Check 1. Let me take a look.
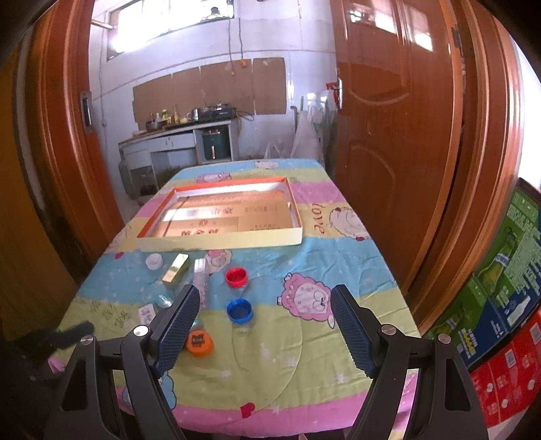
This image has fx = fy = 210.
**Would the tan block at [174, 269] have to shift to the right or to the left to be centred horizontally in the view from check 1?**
right

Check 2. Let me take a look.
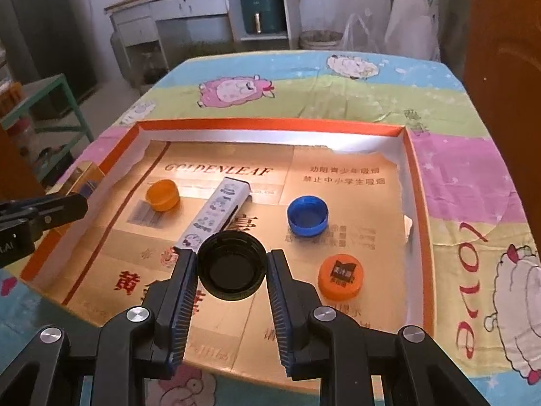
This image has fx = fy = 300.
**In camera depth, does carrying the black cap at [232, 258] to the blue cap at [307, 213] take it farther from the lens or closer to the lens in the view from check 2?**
farther

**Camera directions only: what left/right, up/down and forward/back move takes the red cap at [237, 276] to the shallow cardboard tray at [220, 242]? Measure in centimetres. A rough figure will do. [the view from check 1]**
left 3 cm, then up 5 cm, then forward 5 cm

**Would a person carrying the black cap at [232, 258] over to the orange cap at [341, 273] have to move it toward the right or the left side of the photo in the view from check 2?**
right

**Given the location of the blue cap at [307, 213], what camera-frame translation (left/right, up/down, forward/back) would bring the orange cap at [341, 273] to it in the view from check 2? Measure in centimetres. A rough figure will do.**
left 1 cm, then up 3 cm, then forward 4 cm

